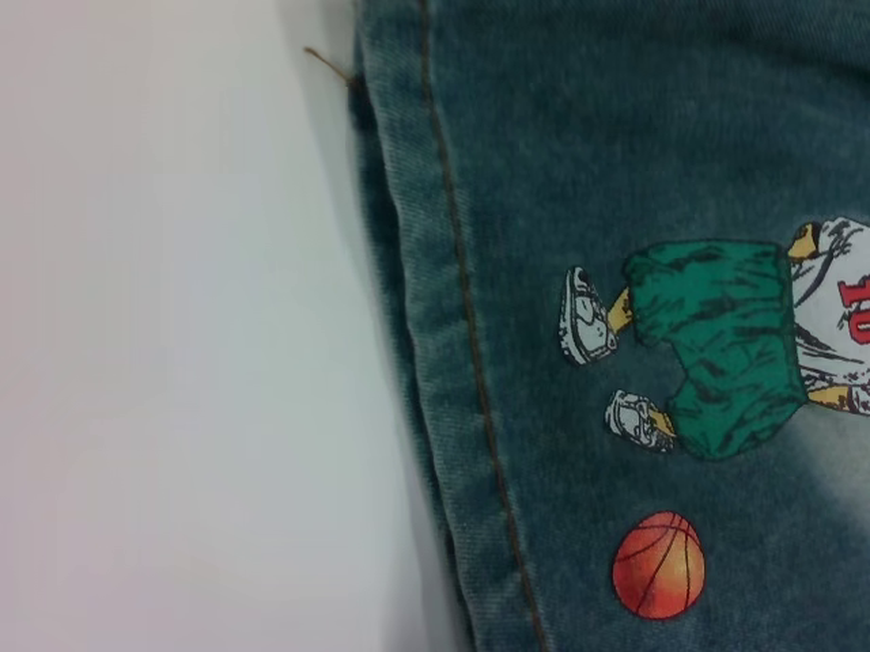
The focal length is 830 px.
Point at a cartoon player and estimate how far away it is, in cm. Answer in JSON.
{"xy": [766, 322], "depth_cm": 23.0}
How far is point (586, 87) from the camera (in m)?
0.205
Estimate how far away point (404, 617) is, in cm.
18.3
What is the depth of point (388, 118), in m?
0.180
